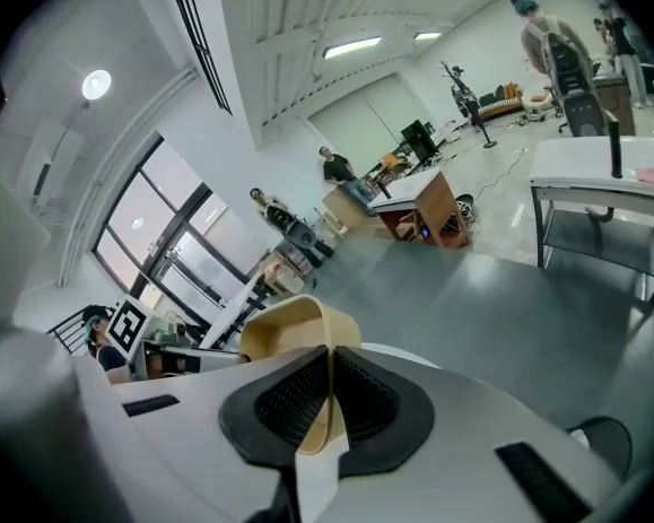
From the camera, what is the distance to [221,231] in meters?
3.34

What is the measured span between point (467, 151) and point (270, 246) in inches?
178.42

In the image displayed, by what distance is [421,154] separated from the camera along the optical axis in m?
3.69

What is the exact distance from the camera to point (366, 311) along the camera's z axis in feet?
4.23

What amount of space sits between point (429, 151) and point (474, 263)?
4256 millimetres

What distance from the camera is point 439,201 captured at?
3.596 ft

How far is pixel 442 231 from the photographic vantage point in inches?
58.29

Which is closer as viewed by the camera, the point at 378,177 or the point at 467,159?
the point at 467,159

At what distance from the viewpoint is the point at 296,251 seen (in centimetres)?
302.9

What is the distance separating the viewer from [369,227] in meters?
2.80

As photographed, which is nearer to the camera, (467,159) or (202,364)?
(202,364)

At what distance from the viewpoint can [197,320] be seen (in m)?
3.42

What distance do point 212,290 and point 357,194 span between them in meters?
3.82

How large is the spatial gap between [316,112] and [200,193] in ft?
10.16

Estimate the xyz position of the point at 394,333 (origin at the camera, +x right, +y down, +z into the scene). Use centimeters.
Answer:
(41.4, 44.4, 95.9)

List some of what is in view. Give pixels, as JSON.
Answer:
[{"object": "tub", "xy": [291, 324]}, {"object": "dark round bin", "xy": [601, 436]}]

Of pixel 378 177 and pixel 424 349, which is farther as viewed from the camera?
pixel 378 177

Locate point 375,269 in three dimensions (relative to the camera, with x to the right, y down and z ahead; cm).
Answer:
(46.7, 7.6, 160.9)
